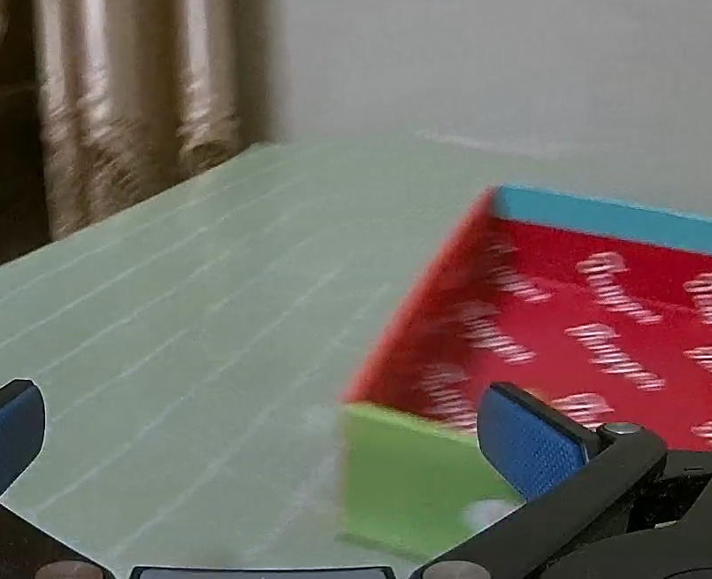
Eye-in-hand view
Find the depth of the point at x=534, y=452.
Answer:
11.7 centimeters
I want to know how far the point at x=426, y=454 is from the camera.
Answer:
18.7 centimeters
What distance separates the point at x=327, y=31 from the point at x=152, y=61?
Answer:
19.1 centimeters
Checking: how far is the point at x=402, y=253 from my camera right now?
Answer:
43.9 centimeters
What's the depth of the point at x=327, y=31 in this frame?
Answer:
66.8 centimeters
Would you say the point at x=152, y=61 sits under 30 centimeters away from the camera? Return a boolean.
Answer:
false
